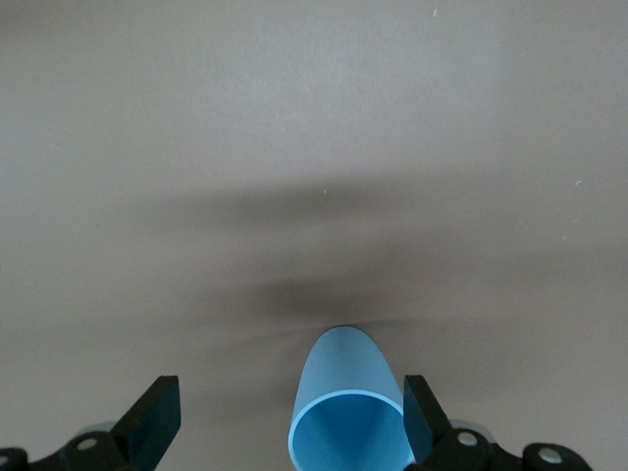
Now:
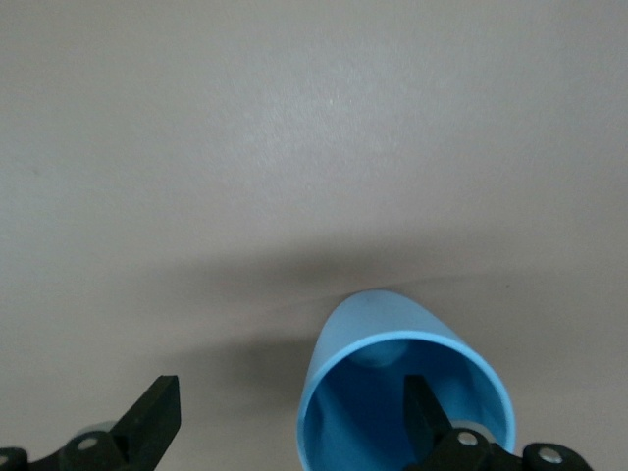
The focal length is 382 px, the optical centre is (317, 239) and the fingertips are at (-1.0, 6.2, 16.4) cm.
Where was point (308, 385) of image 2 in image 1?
[296, 410]
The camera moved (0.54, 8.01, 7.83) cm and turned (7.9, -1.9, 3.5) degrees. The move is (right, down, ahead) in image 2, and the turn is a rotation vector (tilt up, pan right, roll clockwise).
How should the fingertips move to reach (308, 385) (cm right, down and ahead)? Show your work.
Same point in image 1: (296, 410)
Lens distortion: small
Corrected for the turn = (296, 410) rotated by (-7.9, 1.9, -3.5) degrees = (321, 478)
Shift in y = 478 − 385 = 93 px
Pixels from centre = 478 − 239 = 239 px
Depth = (focal length × move down − pixels from centre × move ahead) ÷ shift = (382 × 8.01 − 239 × 7.83) ÷ 93 = (3059.82 − 1871.37) ÷ 93 = 1188.45 ÷ 93 = 12.8 cm
Right of the camera = (x − centre x) × depth ÷ focal length = (308 − 317) × 12.8 ÷ 382 = -0.3 cm
Down from the camera = (y − centre y) × depth ÷ focal length = (385 − 239) × 12.8 ÷ 382 = 4.9 cm
From the fingertips = (right, down, depth) − fingertips = (-0.3, 4.9, 12.8) − (-1.0, 6.2, 16.4) = (0.7, -1.3, -3.6) cm
Is that point where the fingertips would close? maybe
